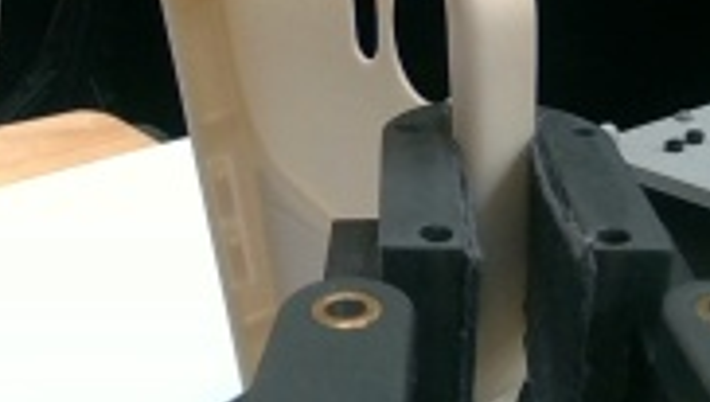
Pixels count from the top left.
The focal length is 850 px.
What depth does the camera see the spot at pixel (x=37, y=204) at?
0.519 m

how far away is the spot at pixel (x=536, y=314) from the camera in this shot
0.099 m

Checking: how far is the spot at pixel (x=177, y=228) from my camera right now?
0.542 m

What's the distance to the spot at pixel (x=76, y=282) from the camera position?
0.467 m

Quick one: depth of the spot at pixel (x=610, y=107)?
1.224 m

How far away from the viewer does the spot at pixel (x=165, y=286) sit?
0.488 m

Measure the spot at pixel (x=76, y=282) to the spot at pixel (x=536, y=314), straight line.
0.405 m

